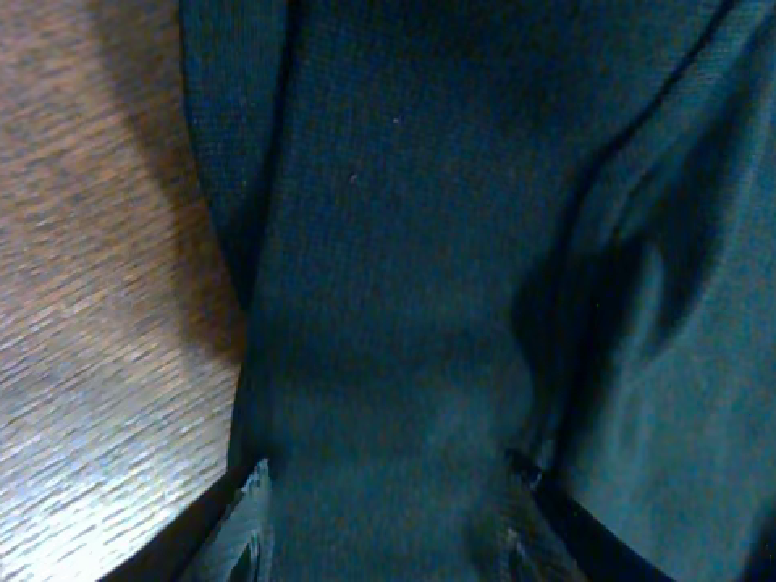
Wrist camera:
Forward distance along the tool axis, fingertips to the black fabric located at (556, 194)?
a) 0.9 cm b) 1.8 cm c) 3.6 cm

c) 3.6 cm

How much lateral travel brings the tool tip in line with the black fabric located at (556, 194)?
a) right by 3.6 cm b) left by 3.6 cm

a) right by 3.6 cm

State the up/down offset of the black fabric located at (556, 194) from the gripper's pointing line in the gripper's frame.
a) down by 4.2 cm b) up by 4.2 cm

b) up by 4.2 cm

